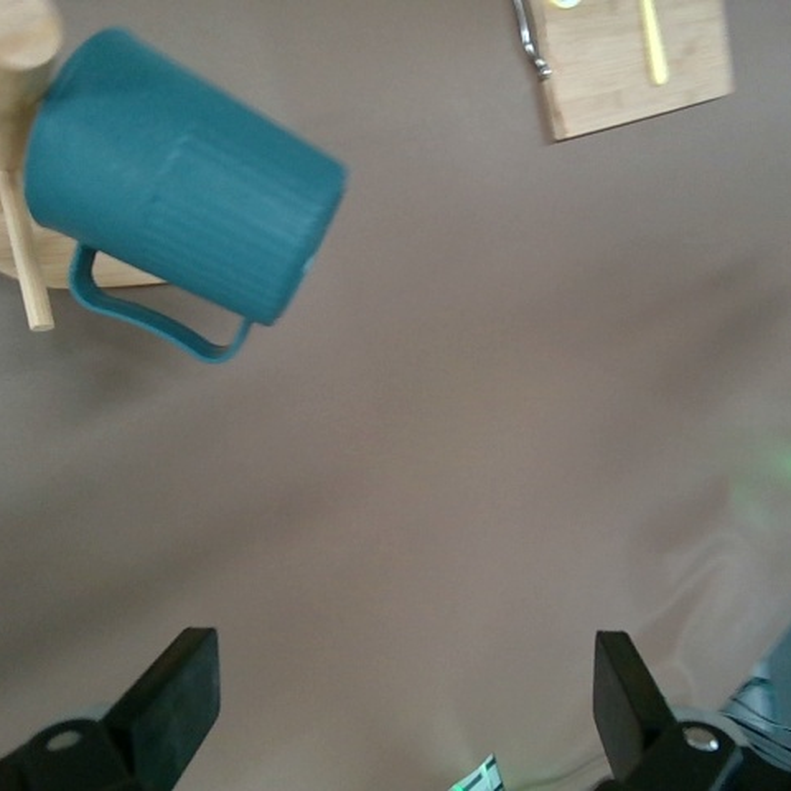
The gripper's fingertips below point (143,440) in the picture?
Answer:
yes
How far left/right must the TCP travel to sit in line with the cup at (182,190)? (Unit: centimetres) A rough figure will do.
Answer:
8 left
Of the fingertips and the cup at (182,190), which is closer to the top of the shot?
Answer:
the cup at (182,190)
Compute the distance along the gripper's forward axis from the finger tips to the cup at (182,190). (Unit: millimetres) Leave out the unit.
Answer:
73
